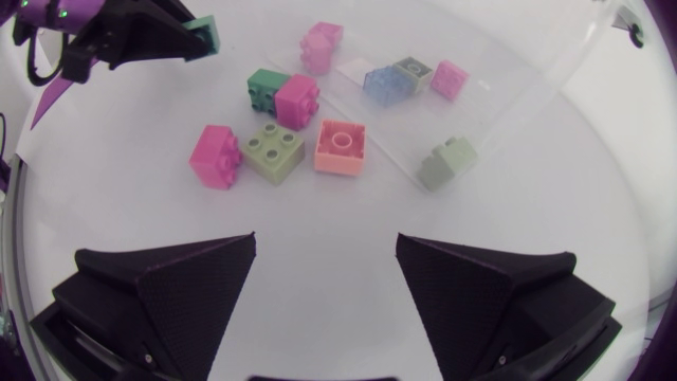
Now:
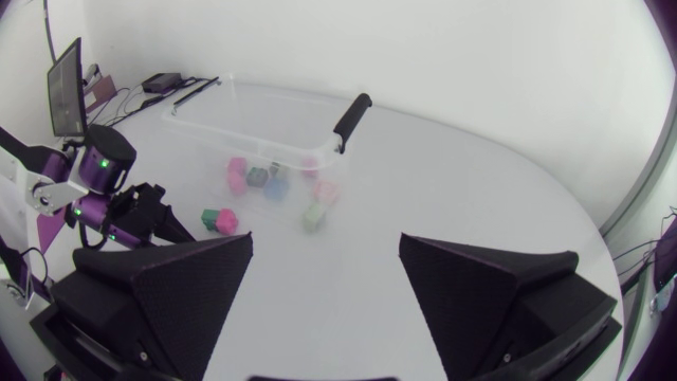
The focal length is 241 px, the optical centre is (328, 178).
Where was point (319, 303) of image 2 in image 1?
hidden
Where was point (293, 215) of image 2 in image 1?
[423, 130]
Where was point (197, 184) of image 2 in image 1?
[256, 46]
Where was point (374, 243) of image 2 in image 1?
[534, 226]
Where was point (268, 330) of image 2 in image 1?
[330, 361]
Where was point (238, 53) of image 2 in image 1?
out of view
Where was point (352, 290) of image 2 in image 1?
hidden
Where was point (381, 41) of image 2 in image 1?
out of view
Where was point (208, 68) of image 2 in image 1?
out of view
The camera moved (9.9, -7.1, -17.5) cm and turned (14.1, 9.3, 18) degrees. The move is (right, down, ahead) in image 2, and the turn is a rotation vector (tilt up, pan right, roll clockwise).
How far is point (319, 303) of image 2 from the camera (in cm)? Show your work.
In image 1: hidden, so can't triangulate
Estimated depth ~ 28.5 cm
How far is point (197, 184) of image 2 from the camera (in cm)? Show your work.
In image 1: (256, 46)
Lens distortion: too large to triangulate
Estimated depth ~ 43.9 cm
